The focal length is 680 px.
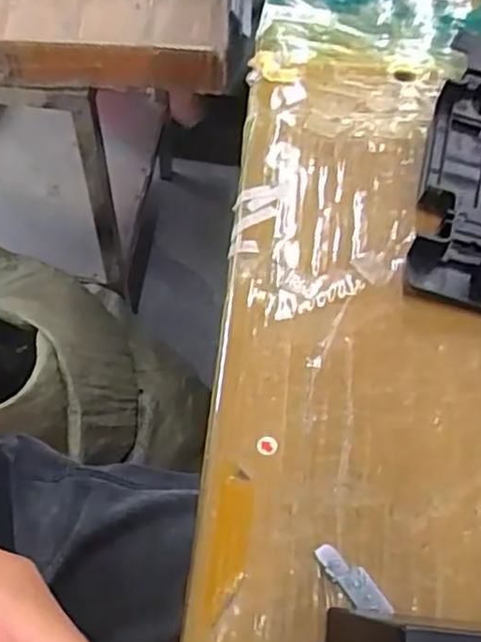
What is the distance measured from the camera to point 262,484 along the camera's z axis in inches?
7.70

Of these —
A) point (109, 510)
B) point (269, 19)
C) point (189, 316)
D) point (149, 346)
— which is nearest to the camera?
point (269, 19)

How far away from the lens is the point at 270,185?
0.256 meters

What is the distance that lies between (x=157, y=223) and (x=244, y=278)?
1.064m

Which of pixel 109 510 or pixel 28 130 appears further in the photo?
pixel 28 130

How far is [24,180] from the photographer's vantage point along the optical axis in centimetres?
116.7

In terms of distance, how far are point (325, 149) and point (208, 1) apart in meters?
0.613

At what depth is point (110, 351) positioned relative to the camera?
2.658ft

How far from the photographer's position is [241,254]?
24.1 centimetres

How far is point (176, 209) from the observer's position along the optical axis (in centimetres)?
129.0

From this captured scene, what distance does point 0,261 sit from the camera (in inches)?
35.68

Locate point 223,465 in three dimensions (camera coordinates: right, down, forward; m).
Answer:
(-0.005, 0.043, 0.200)

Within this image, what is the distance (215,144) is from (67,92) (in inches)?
24.39

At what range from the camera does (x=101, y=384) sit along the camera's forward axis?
781mm

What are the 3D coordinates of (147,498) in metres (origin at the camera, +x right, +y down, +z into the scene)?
(-0.056, 0.106, 0.397)

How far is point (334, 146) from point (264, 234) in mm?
50

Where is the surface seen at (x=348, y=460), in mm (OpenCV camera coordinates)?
(32, 41, 199)

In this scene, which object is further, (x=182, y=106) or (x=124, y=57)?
(x=182, y=106)

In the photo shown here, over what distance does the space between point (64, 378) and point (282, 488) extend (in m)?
0.581

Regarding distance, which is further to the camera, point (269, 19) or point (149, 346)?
point (149, 346)

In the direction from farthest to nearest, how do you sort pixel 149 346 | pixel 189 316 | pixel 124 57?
pixel 189 316
pixel 149 346
pixel 124 57

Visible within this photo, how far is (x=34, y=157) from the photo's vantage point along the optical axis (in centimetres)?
116.3
